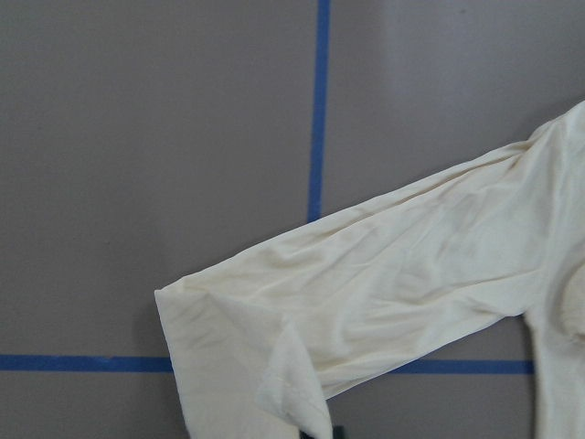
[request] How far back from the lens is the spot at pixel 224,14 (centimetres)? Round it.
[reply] 33 cm or so.
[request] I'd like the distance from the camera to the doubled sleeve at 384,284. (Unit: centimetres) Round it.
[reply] Roughly 31 cm from the viewpoint.
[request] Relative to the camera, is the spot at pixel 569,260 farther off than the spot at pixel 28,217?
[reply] yes
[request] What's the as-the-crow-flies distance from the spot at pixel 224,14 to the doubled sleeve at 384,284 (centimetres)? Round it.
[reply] Somewhere around 24 cm.
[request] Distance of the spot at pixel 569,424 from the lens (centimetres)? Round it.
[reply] I'd say 32 cm.
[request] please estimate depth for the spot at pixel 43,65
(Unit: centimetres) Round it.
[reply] Its depth is about 30 cm.
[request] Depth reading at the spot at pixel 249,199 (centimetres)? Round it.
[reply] Its depth is about 31 cm.
